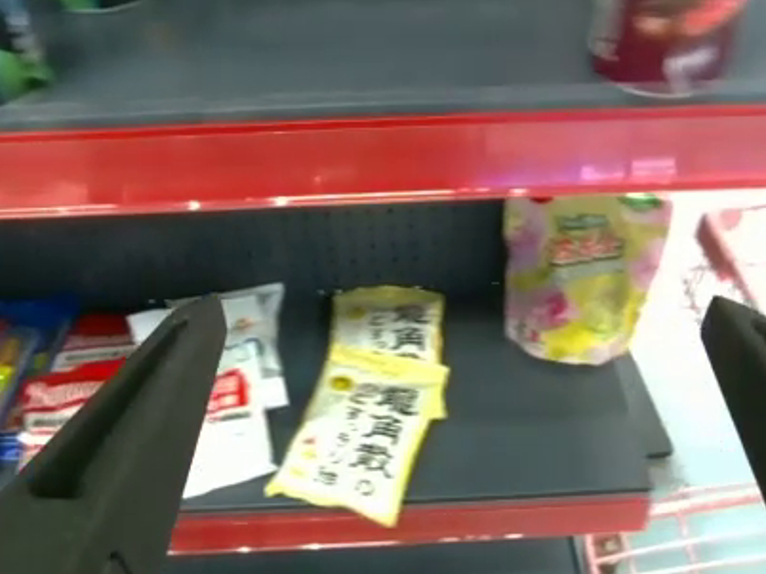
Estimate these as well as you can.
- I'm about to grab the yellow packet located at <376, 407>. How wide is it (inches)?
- 4.8 inches wide.
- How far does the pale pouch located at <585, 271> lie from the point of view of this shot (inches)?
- It's about 26.0 inches away.
